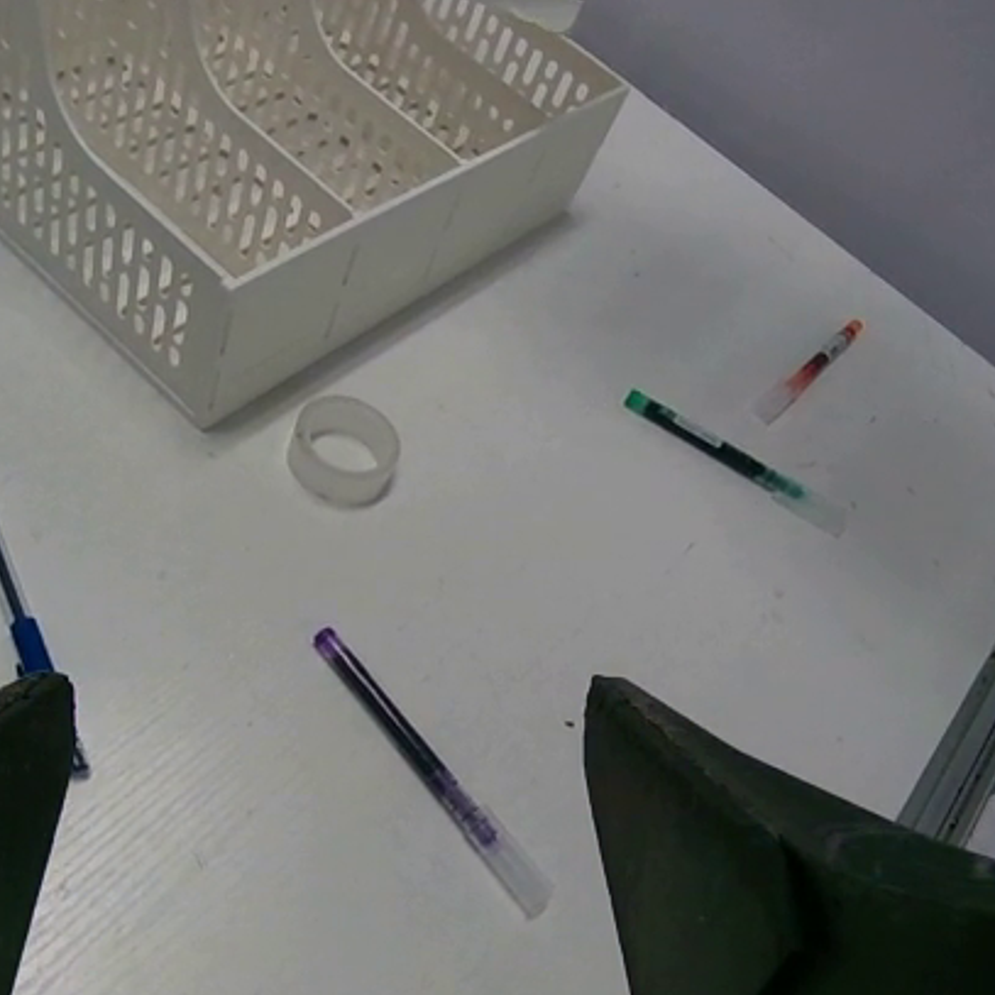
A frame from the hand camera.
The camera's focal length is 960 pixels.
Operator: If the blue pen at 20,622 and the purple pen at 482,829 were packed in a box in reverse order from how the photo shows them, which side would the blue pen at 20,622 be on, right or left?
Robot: right
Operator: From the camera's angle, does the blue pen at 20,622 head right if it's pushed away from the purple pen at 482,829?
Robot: no
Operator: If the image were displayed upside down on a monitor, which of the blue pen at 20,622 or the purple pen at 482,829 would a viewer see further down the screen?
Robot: the blue pen
